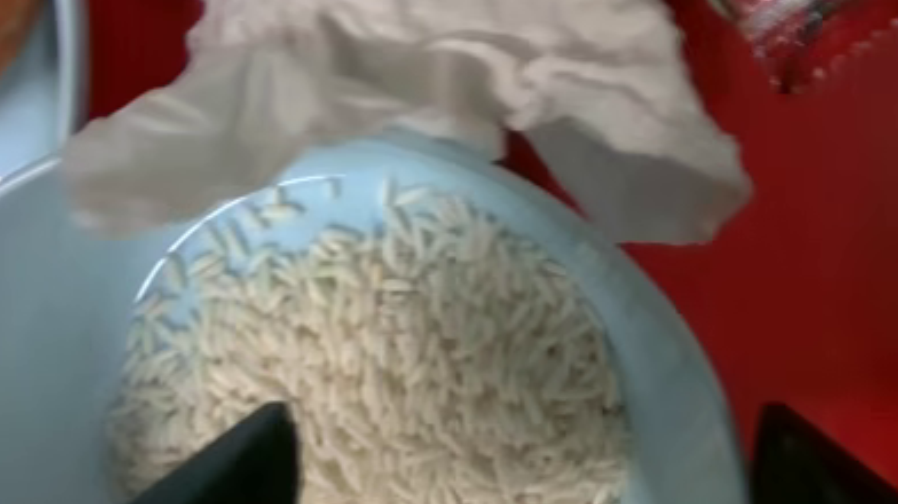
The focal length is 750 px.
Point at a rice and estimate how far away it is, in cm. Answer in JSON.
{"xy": [415, 328], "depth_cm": 11.9}
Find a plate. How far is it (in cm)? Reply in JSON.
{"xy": [8, 129], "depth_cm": 12.2}
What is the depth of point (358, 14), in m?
0.086
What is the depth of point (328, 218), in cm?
11.6
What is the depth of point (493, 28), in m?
0.087
